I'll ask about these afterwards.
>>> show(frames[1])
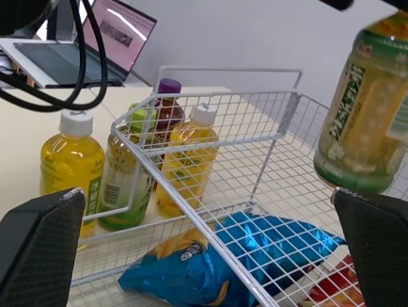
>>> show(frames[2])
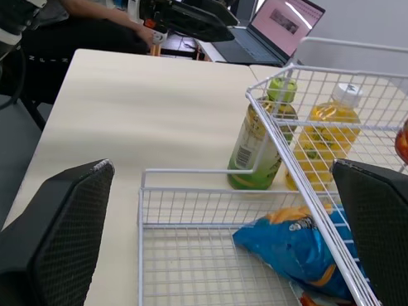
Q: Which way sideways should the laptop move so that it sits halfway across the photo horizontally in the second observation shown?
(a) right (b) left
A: b
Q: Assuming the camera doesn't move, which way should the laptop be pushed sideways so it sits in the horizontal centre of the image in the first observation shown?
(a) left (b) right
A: b
